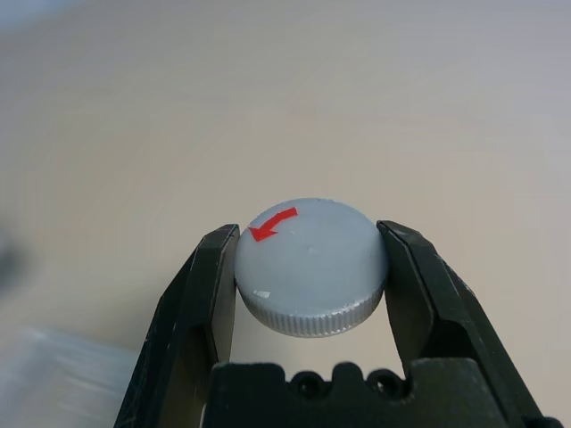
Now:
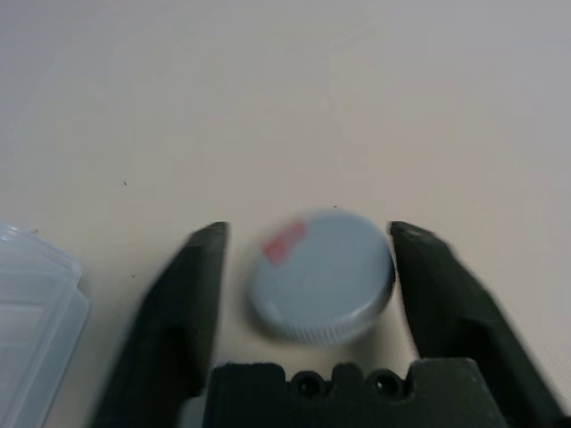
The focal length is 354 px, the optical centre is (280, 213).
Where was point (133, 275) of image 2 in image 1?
hidden
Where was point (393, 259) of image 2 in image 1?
on the gripper
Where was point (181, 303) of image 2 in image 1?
on the gripper
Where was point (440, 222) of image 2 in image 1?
hidden
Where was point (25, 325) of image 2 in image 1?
hidden
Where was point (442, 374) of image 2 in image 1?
on the gripper
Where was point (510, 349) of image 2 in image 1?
on the gripper
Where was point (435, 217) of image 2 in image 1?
hidden
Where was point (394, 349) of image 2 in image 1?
out of view
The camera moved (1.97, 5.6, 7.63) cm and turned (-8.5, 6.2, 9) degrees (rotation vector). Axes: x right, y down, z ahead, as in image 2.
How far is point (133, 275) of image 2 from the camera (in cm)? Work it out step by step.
Match in image 1: hidden, so can't triangulate
Depth by eye ≈ 14.7 cm
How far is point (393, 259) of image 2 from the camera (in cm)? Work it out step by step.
Match in image 1: it moves with the camera, so can't triangulate
Depth by eye ≈ 11.5 cm
